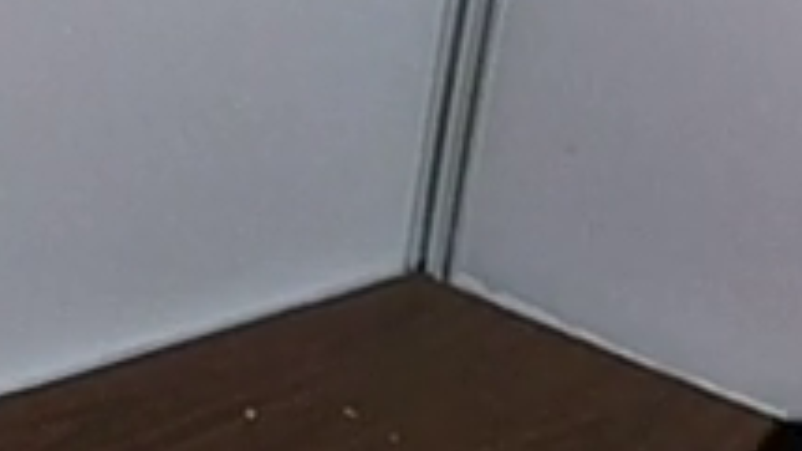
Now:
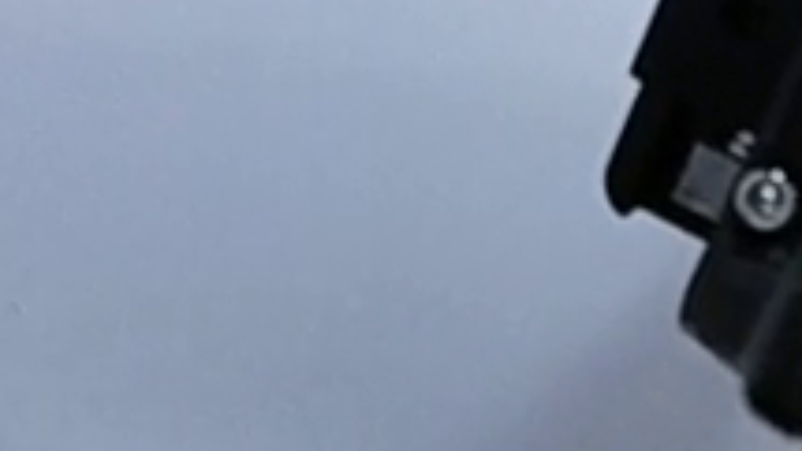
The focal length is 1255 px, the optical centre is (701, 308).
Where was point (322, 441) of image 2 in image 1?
out of view
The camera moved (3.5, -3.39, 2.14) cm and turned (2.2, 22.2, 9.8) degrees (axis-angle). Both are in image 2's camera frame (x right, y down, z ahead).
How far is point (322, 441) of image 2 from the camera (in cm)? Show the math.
In image 1: out of view, so can't triangulate
Depth by eye ≈ 79.6 cm
